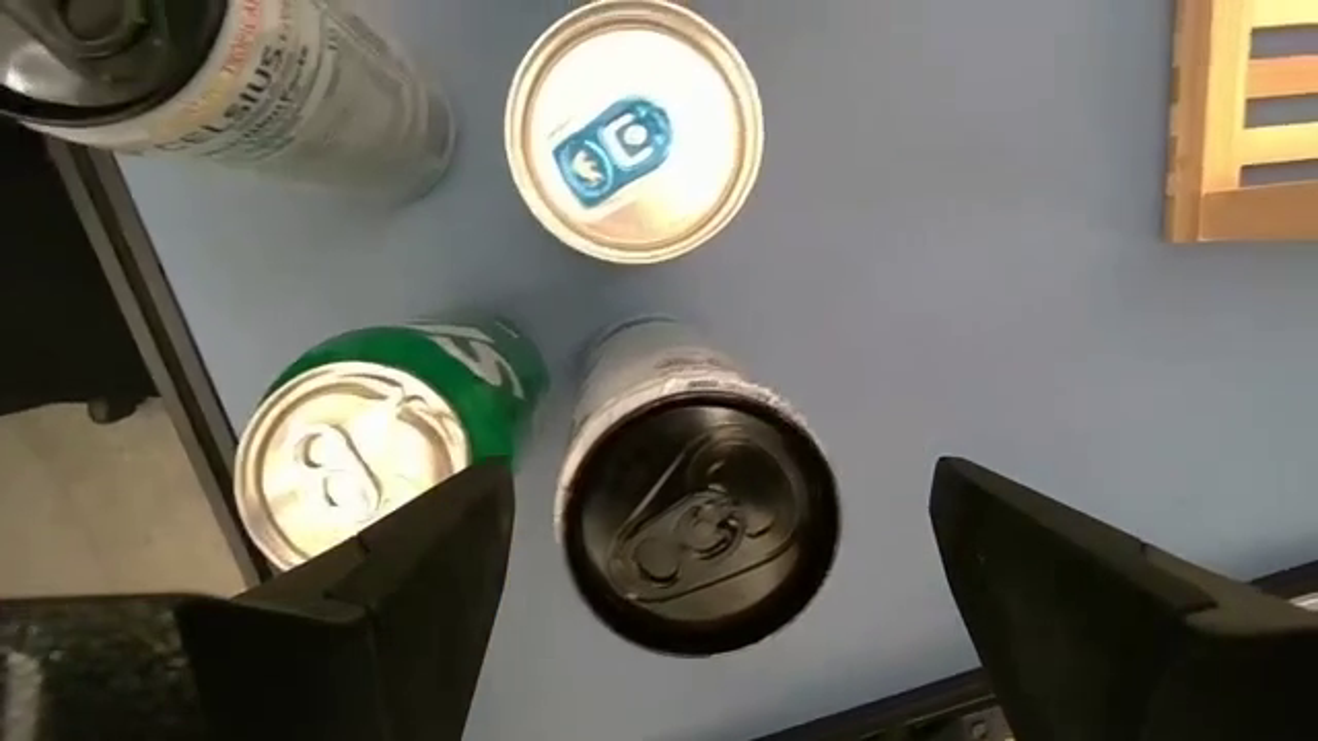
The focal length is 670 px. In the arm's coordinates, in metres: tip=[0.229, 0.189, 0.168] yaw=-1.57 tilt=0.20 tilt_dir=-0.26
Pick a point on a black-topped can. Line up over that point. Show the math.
Black-topped can: at (697, 511)
Going straight down, the gripper lands at: (716, 458)
Error right in the picture ≈ -0.004 m
Error up in the picture ≈ -0.011 m
Picture right, in the arm's axes = (cos(yaw), sin(yaw)) = (cos(-1.57), sin(-1.57)) = (0.001, -1.000)
Picture up, in the arm's axes = (-sin(yaw), cos(yaw)) = (1.000, 0.001)
Move = error right × picture right + error up × picture up = -0.004 × (0.001, -1.000) + (-0.011) × (1.000, 0.001) = (-0.011, 0.004) m
Target = tip + move = (0.229, 0.189) + (-0.011, 0.004) = (0.218, 0.193) m
Length of the move = √((-0.011)² + 0.004²) = 0.012 m
Lined up before the move (within 0.02 m)? 0.012 < 0.02, so yes
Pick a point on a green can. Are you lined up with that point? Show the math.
Green can: at (355, 464)
Going straight down, the gripper lands at: (716, 458)
Error right in the picture ≈ -0.076 m
Error up in the picture ≈ -0.007 m
Picture right, in the arm's axes = (cos(yaw), sin(yaw)) = (cos(-1.57), sin(-1.57)) = (0.001, -1.000)
Picture up, in the arm's axes = (-sin(yaw), cos(yaw)) = (1.000, 0.001)
Move = error right × picture right + error up × picture up = -0.076 × (0.001, -1.000) + (-0.007) × (1.000, 0.001) = (-0.007, 0.076) m
Target = tip + move = (0.229, 0.189) + (-0.007, 0.076) = (0.222, 0.265) m
Length of the move = √((-0.007)² + 0.076²) = 0.076 m
Lined up (within 0.02 m)? 0.076 ≥ 0.02, so no
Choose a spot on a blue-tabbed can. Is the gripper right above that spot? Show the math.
Blue-tabbed can: at (633, 126)
Going straight down, the gripper lands at: (716, 458)
Error right in the picture ≈ -0.015 m
Error up in the picture ≈ 0.063 m
Picture right, in the arm's axes = (cos(yaw), sin(yaw)) = (cos(-1.57), sin(-1.57)) = (0.001, -1.000)
Picture up, in the arm's axes = (-sin(yaw), cos(yaw)) = (1.000, 0.001)
Move = error right × picture right + error up × picture up = -0.015 × (0.001, -1.000) + 0.063 × (1.000, 0.001) = (0.063, 0.015) m
Target = tip + move = (0.229, 0.189) + (0.063, 0.015) = (0.292, 0.204) m
Length of the move = √(0.063² + 0.015²) = 0.065 m
Lined up (within 0.02 m)? 0.065 ≥ 0.02, so no
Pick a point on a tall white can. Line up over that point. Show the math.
Tall white can: at (246, 75)
Going straight down, the gripper lands at: (716, 458)
Error right in the picture ≈ -0.083 m
Error up in the picture ≈ 0.068 m
Picture right, in the arm's axes = (cos(yaw), sin(yaw)) = (cos(-1.57), sin(-1.57)) = (0.001, -1.000)
Picture up, in the arm's axes = (-sin(yaw), cos(yaw)) = (1.000, 0.001)
Move = error right × picture right + error up × picture up = -0.083 × (0.001, -1.000) + 0.068 × (1.000, 0.001) = (0.068, 0.083) m
Target = tip + move = (0.229, 0.189) + (0.068, 0.083) = (0.297, 0.272) m
Length of the move = √(0.068² + 0.083²) = 0.107 m
Lined up before the move (within 0.02 m)? 0.107 ≥ 0.02, so no
